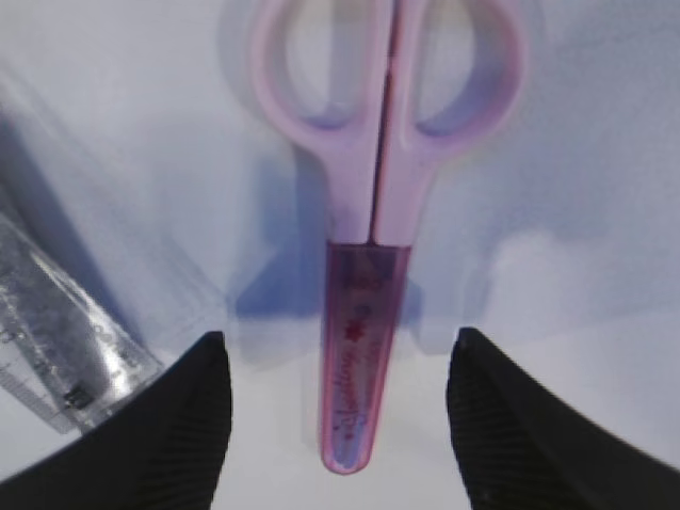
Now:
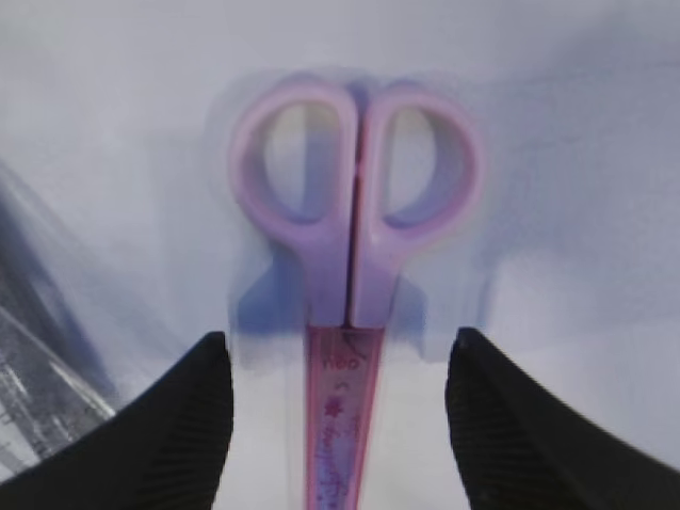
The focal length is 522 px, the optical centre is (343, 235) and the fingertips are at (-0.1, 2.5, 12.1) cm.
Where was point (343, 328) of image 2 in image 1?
[368, 246]
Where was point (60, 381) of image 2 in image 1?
[63, 297]
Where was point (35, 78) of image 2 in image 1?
out of view
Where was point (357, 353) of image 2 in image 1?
[381, 273]
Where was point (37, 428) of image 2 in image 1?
[39, 348]
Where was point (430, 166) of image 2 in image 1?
[466, 69]
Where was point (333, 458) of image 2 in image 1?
[351, 386]
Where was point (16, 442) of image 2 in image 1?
[17, 362]
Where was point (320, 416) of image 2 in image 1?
[339, 339]
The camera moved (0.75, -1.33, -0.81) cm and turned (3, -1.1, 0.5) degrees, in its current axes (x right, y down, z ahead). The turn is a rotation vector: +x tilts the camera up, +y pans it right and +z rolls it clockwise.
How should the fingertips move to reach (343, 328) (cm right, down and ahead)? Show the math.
Match in image 1: (368, 246)
Lens distortion: small
Corrected for the turn = (368, 246) rotated by (-3, 1.1, -0.5) degrees = (378, 273)
Shift in y = 273 - 328 = -55 px
Pixels from centre = 273 - 235 = 38 px
Depth = (focal length * move down - pixels from centre * move ahead) / shift = (522 * (-1.33) - 38 * (-0.81)) / (-55) = (-694.26 - (-30.78)) / (-55) = -663.48 / (-55) = 12.1 cm
Right of the camera = (x - centre x) * depth / focal length = (343 - 343) * 12.1 / 522 = 0.0 cm
Down from the camera = (y - centre y) * depth / focal length = (328 - 235) * 12.1 / 522 = 2.2 cm
Offset = (right, down, depth) - fingertips = (0.0, 2.2, 12.1) - (-0.1, 2.5, 12.1) = (0.1, -0.3, 0.0) cm
If I closed now, would that point be between the fingertips? yes
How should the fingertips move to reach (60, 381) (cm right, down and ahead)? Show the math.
Match in image 1: (63, 297)
Lens distortion: small
Corrected for the turn = (63, 297) rotated by (-3, 1.1, -0.5) degrees = (74, 327)
Shift in y = 327 - 381 = -54 px
Pixels from centre = 327 - 235 = 92 px
Depth = (focal length * move down - pixels from centre * move ahead) / shift = (522 * (-1.33) - 92 * (-0.81)) / (-54) = (-694.26 - (-74.52)) / (-54) = -619.74 / (-54) = 11.5 cm
Right of the camera = (x - centre x) * depth / focal length = (60 - 343) * 11.5 / 522 = -6.2 cm
Down from the camera = (y - centre y) * depth / focal length = (381 - 235) * 11.5 / 522 = 3.2 cm
Offset = (right, down, depth) - fingertips = (-6.2, 3.2, 11.5) - (-0.1, 2.5, 12.1) = (-6.1, 0.7, -0.6) cm
If I closed now, would that point be between the fingertips? no
